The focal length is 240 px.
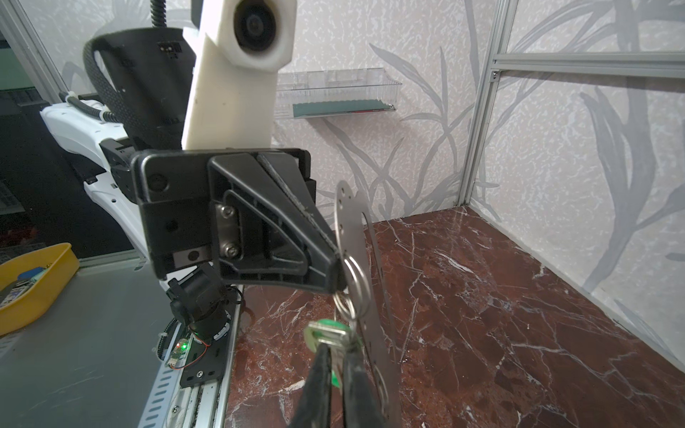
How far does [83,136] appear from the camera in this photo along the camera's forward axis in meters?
0.26

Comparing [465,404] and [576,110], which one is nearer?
[465,404]

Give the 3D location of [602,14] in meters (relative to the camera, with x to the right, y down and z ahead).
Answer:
(0.484, -0.340, 0.435)

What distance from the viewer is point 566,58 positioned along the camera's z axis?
0.47m

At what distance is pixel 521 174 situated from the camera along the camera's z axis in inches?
24.98

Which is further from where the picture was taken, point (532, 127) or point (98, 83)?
point (532, 127)

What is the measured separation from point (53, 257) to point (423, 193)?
1.10 metres

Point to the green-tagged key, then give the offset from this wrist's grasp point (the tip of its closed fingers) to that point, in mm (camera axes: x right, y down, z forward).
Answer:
[325,334], offset (-2, -9, -3)

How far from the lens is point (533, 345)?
42.3 centimetres

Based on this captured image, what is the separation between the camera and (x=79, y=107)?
0.31 m

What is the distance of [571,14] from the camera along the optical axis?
0.48 m

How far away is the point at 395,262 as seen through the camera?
615 mm

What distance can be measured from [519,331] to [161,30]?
62.3 centimetres

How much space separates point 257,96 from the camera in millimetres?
133

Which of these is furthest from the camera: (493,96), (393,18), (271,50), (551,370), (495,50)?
(493,96)

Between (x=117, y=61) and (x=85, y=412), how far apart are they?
1.736ft

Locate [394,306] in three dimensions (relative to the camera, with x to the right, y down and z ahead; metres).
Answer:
(0.128, 0.180, 0.511)

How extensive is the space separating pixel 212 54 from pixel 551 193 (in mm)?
731
